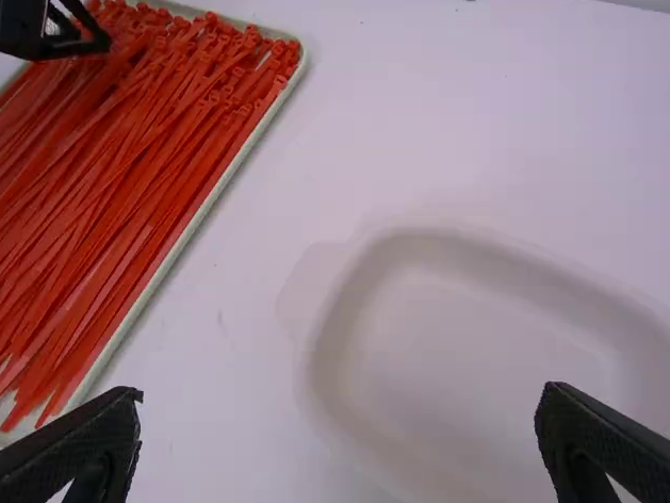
Query: What's the range from the camera to the dish @ (476, 357) in mm? Roughly is fine.
Result: 246 mm
Query: Is the surface at (638, 199) nearer than 370 mm to the camera or not?
Result: Yes
Query: How much distance separates the camera from the surface at (244, 238) in mm? Roughly is fine.
Result: 303 mm
Query: distance from the dish @ (476, 357) to the surface at (107, 370) in mm? Roughly is fine.
Result: 239 mm
Query: distance camera the surface at (331, 279)
Use mm. Roughly is fine.
Result: 238 mm
Query: Where along the depth axis is the surface at (641, 305), counting from the camera in mm? Roughly is fine.
Result: 213 mm
Query: What depth does the camera see the surface at (107, 370) at in mm? Roughly is fine.
Result: 278 mm
Query: What distance is the surface at (192, 196) from the camera at in mm? Roughly is fine.
Result: 311 mm
